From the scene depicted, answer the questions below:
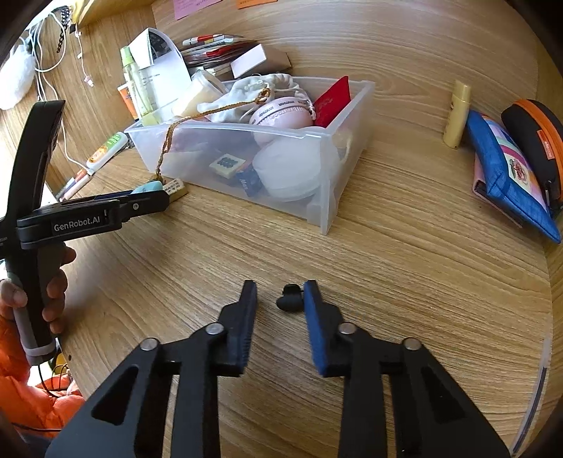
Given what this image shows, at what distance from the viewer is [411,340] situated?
0.216 feet

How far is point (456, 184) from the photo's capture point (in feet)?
0.575

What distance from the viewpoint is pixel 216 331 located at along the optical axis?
0.075 m

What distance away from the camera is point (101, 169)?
32.2 centimetres

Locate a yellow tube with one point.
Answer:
(457,112)

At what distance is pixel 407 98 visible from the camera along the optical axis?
24.5 centimetres

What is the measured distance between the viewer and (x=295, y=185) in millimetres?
140

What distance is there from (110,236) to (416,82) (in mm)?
457

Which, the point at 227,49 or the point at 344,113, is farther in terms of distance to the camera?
the point at 227,49

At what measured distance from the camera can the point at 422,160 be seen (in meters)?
0.205

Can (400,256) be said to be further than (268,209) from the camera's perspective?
No

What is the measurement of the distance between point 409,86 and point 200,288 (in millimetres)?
376

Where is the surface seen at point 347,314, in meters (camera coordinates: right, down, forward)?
(0.041, 0.047, 0.118)

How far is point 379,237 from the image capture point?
0.488 ft

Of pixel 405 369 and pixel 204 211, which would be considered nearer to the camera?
pixel 405 369

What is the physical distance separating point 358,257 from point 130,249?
0.650ft

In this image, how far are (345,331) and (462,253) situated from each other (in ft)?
0.438

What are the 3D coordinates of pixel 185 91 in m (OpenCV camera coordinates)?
(-0.120, -0.185, 0.220)

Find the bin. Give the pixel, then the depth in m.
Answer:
[327,197], 0.131 m
